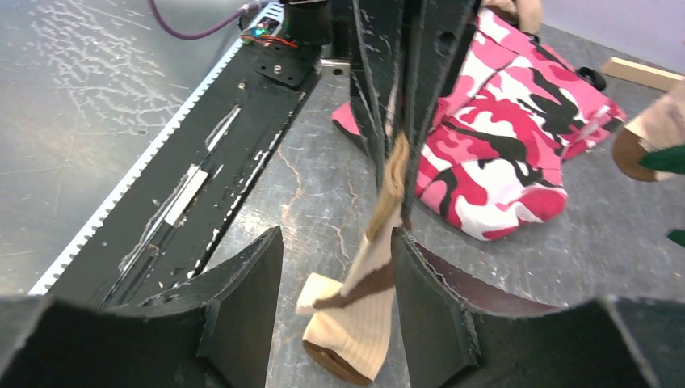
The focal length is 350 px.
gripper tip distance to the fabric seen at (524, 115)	385 mm
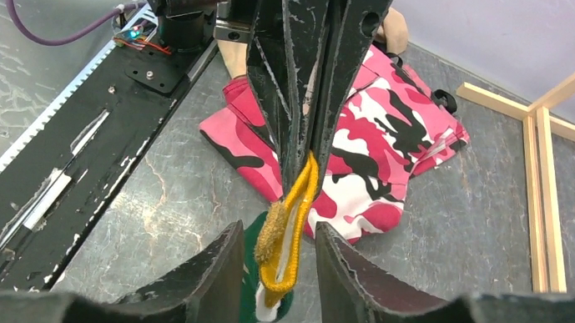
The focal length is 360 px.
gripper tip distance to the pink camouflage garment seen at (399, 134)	402 mm
